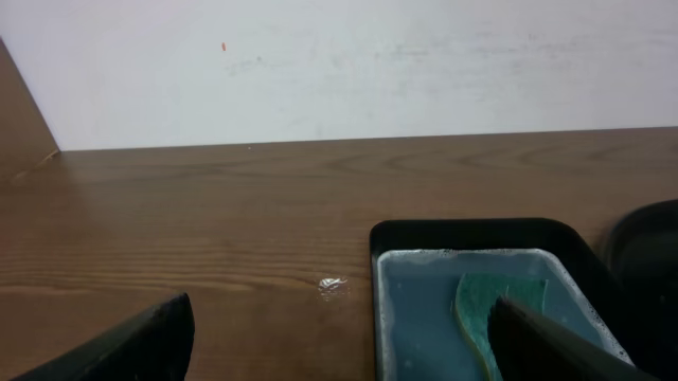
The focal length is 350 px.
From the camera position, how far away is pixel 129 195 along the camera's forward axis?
0.49 meters

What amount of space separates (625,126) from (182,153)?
783 millimetres

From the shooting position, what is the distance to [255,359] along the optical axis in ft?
0.86

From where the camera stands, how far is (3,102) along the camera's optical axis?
549mm

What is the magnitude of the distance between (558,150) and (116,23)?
71.9 centimetres

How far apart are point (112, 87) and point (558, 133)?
770mm

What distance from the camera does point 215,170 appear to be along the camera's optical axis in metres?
0.54

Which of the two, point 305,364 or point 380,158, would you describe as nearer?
point 305,364

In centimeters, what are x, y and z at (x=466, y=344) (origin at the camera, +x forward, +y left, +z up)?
(25.9, -9.4, -11.7)

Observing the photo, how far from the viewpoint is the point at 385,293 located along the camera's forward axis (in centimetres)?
30.7

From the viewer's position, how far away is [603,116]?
1.944 feet

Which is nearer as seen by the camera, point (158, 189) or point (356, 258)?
point (356, 258)

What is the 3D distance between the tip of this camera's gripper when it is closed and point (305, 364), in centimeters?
19.1

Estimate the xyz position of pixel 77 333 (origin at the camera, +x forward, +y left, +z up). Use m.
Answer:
(0.291, 0.226, -0.123)

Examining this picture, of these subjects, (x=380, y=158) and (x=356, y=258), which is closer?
(x=356, y=258)

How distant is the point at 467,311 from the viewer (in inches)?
10.67

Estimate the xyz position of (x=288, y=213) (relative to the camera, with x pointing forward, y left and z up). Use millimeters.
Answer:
(430, 66, -28)

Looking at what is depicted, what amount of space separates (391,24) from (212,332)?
46.7cm

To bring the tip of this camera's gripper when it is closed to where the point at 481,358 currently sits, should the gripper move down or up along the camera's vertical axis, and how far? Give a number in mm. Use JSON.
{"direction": "down", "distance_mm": 85}

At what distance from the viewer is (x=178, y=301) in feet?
0.29

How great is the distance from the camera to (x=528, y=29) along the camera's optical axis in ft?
1.69

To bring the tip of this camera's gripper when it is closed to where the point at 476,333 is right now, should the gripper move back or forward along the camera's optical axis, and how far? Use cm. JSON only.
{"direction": "forward", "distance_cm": 15.8}

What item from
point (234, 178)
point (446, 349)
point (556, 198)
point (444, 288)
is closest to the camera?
point (446, 349)

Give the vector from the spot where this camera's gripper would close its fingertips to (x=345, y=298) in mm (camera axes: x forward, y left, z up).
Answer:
(214, -5, -64)

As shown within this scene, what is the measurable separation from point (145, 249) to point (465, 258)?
0.34 m

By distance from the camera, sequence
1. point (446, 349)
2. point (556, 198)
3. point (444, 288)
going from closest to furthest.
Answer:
point (446, 349), point (444, 288), point (556, 198)

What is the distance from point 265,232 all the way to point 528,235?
0.28m
